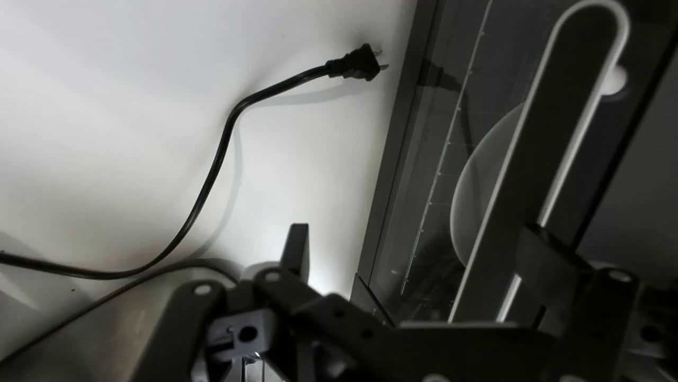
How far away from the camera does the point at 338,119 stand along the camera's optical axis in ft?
1.089

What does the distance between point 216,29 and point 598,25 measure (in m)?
0.237

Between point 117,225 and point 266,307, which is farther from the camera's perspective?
point 117,225

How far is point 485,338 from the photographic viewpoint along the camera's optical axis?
0.303ft

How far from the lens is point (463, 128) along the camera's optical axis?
0.278 meters

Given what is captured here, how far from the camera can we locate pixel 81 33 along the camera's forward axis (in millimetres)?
262

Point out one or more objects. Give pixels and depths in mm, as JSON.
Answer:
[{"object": "plug", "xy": [360, 63], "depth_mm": 292}]

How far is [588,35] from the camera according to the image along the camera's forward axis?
134mm

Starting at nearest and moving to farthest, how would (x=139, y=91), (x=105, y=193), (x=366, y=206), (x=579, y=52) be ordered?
(x=579, y=52), (x=139, y=91), (x=105, y=193), (x=366, y=206)

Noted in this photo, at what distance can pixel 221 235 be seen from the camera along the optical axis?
0.358 m

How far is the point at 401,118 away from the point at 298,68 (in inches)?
3.68

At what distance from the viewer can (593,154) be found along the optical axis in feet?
0.527

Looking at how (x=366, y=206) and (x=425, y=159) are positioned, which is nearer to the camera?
(x=425, y=159)

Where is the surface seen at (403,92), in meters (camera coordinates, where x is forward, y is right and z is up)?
(0.320, 0.052, 0.083)

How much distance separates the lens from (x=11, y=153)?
286 mm

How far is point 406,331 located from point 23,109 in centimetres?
31.5

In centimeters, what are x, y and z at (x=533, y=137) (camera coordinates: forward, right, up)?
(15.5, 7.7, 2.2)

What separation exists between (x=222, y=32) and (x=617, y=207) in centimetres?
26.3
